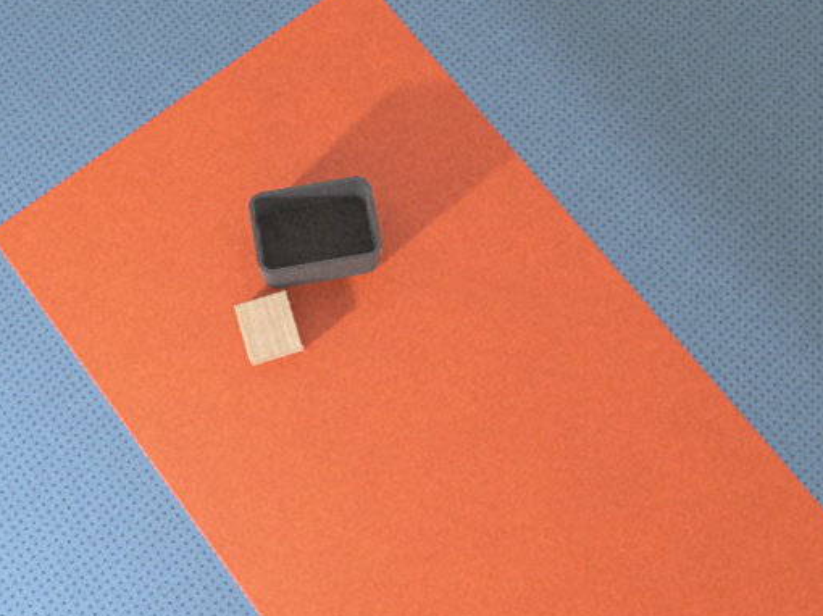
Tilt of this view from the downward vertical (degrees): 11 degrees
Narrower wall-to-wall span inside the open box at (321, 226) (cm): 8 cm
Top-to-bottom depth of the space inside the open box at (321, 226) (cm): 8 cm
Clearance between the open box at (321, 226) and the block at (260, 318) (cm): 1 cm
